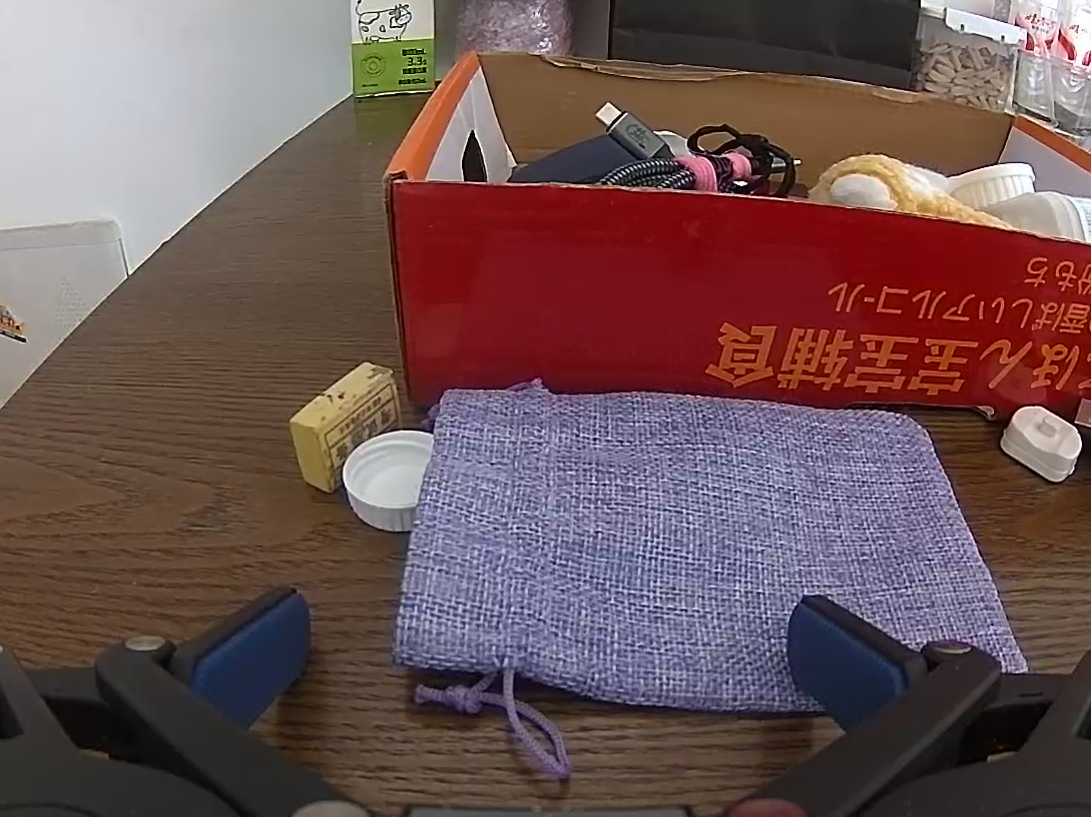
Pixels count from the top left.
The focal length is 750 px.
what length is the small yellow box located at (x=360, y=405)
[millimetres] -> 35 mm
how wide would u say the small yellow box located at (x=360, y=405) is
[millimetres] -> 17 mm
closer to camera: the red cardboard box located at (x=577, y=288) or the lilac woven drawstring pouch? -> the lilac woven drawstring pouch
